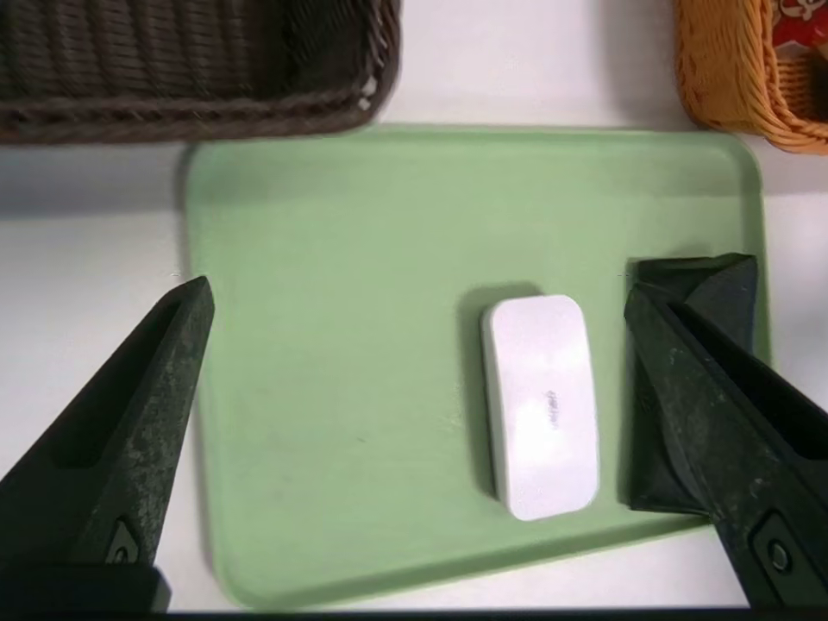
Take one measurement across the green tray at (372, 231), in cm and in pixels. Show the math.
Real size ~ 27.3 cm
Opposite edges: (470, 130), (495, 569)
Size in pixels = sqrt((495 - 470)**2 + (569 - 130)**2) = 440 px
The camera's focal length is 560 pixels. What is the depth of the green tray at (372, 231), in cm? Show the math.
Distance = focal length * real size / size in pixels = 560 * 27.3 / 440 = 34.7 cm
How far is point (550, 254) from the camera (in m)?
0.359
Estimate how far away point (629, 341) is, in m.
0.371
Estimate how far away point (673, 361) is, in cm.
10.5
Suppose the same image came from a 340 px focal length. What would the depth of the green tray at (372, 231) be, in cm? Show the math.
Distance = focal length * real size / size in pixels = 340 * 27.3 / 440 = 21.1 cm
